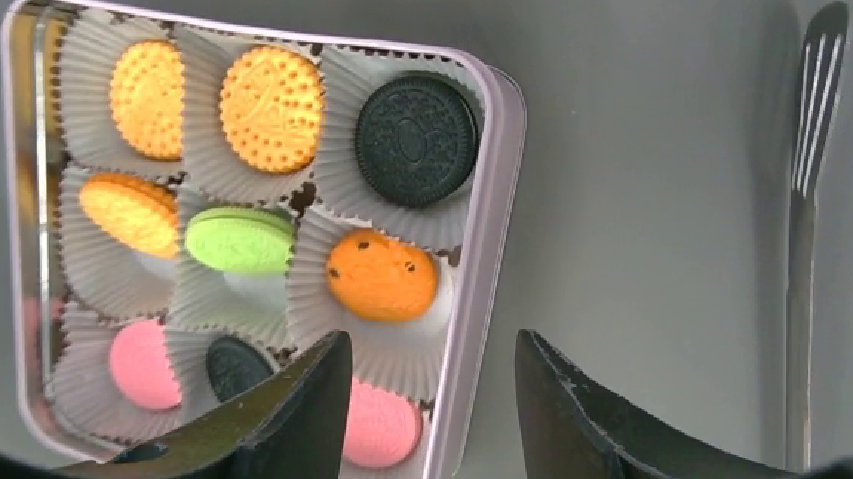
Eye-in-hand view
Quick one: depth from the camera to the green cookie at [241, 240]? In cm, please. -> 22.0 cm
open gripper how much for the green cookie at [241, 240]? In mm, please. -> 41 mm
